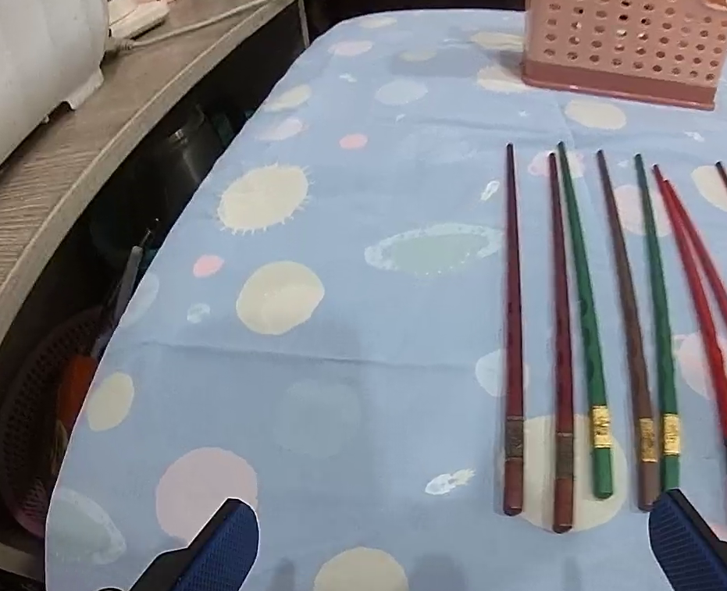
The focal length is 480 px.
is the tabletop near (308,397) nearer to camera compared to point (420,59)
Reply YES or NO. YES
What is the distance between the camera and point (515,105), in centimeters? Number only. 34.5
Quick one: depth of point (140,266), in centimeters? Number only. 50.8
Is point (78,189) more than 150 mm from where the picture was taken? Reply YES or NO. YES
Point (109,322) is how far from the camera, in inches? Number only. 20.8
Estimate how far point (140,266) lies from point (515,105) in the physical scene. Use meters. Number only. 0.419
